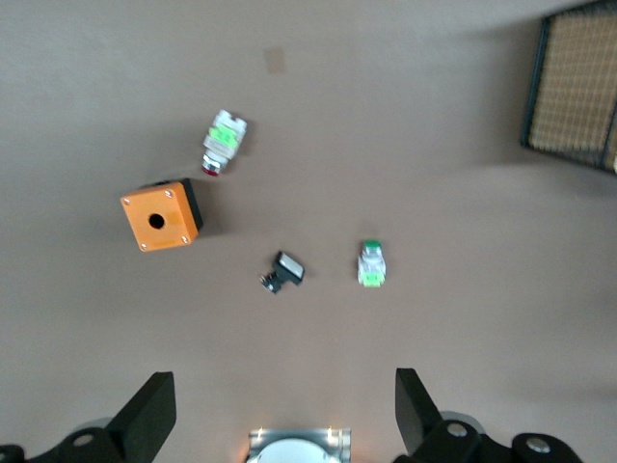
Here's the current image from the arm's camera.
- the depth at pixel (387, 166)?
- 51.8 cm
- Pixel (580, 232) and pixel (220, 427): which one is nearer to the camera?
- pixel (580, 232)
- is pixel (109, 229) further away than 140 cm from cam
Return a boolean.
- false
- For this image, determine the depth of pixel (189, 126).
- 50.0 cm
- Give an estimate of the distance between pixel (285, 171) and pixel (109, 229).
- 28.3 cm
